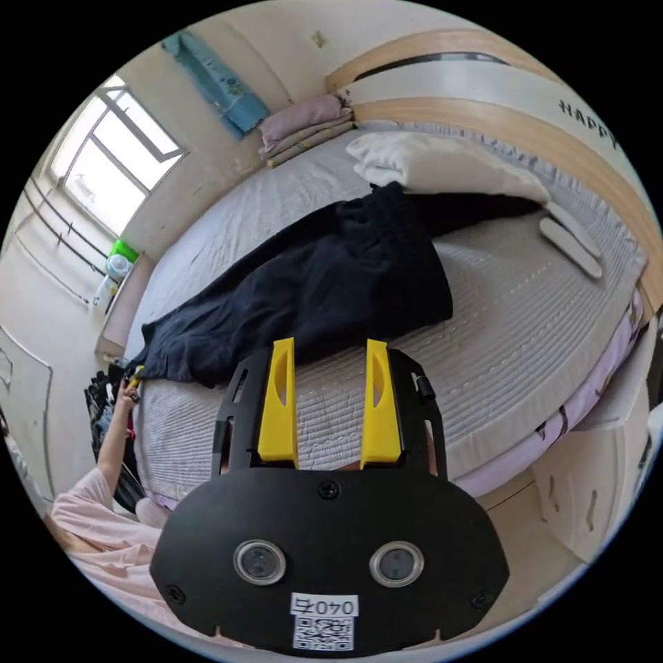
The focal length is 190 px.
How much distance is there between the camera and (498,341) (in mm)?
191

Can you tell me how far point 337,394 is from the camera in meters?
0.250

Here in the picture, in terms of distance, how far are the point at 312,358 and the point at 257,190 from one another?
121.5 centimetres

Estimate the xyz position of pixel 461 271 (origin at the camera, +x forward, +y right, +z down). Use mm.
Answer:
(247, 193, -102)

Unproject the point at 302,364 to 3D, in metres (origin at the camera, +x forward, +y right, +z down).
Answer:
(0.285, -0.047, 0.039)

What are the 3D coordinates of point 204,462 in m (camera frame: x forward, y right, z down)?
(0.278, -0.248, 0.236)

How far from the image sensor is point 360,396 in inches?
9.32

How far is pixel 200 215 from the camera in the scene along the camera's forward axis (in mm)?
1525

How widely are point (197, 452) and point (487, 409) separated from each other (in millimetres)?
487

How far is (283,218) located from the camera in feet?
1.813

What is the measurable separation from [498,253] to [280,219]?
24.14 inches

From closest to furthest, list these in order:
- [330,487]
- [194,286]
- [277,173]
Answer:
[330,487] < [194,286] < [277,173]

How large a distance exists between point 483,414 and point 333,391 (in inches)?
7.51

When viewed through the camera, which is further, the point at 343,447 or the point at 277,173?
the point at 277,173

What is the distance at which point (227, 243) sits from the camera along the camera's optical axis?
68.9 centimetres

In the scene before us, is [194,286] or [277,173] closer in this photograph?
[194,286]

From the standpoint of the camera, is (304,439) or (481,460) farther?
(304,439)

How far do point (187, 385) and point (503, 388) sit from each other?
1.917 feet

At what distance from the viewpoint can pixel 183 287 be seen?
0.742 meters

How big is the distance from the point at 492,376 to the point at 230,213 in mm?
1363

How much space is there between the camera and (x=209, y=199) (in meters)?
1.434

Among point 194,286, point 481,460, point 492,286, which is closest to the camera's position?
point 481,460

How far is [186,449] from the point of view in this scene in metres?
0.307
